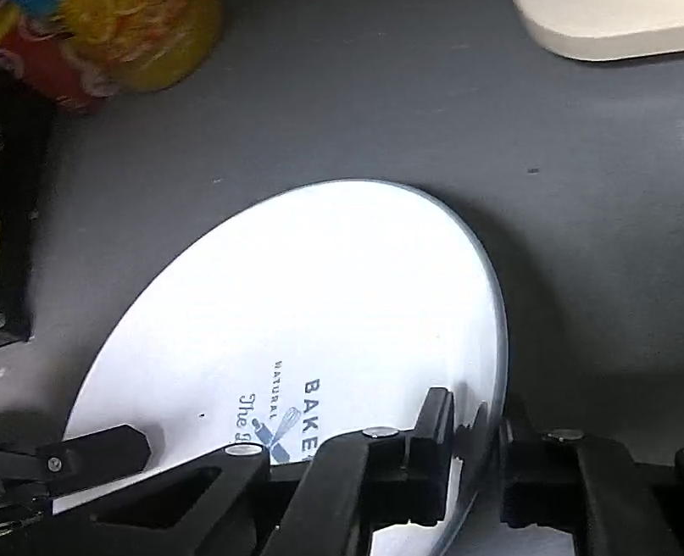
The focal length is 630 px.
**Is point <236, 354> less than 400 mm from the camera?**
yes

**So how far away from us is the plate seen at <324, 305> in this picture? (in mm)**
197

**Please tell me the depth of point <397, 25> as seen from the camera. (in mm)**
270

**Distance from camera: which is greater, point <621, 30> or point <154, 367>?**
point <154, 367>

**Tell me if point <182, 15> is nearer to the camera than 600 mm.**
yes

**Answer this for the image: point <324, 315> closer to the camera than point <203, 550>?**
no

**What's the as-the-crow-flies distance from point <236, 354> to the plate seen at <324, 305>? (in mm)**
38

